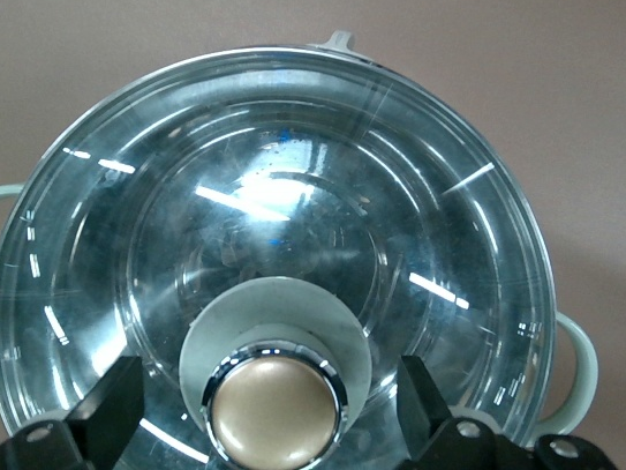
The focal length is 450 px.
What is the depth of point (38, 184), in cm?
17.5
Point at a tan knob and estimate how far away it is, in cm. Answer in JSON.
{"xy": [276, 413], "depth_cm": 13.2}
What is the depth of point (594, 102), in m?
0.316
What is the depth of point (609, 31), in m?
0.312
